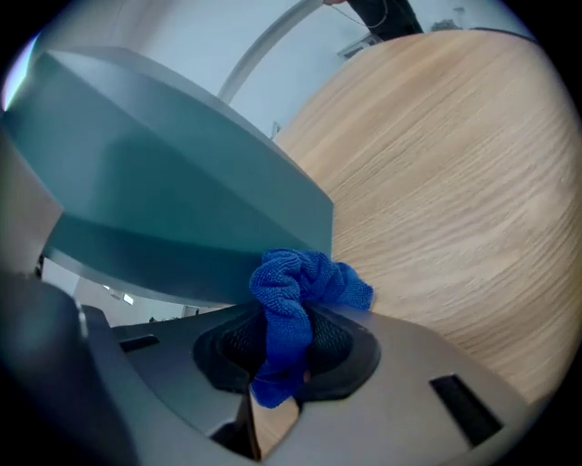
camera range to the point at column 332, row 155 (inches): 7.1
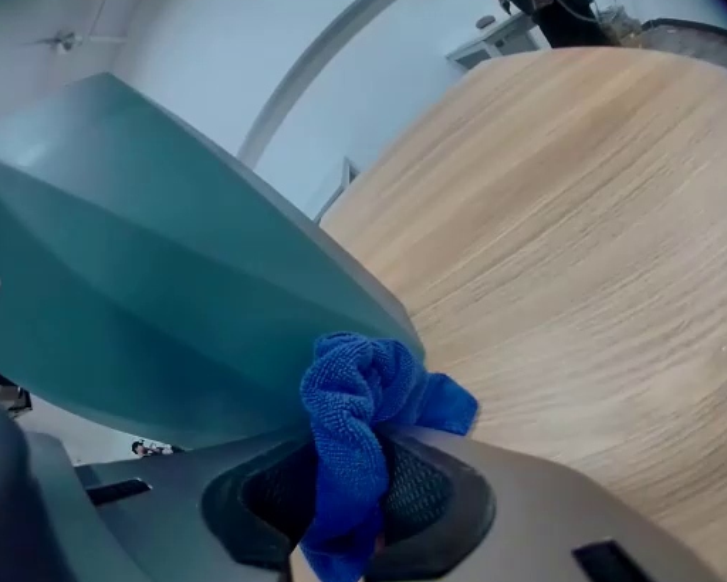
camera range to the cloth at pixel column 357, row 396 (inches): 3.1
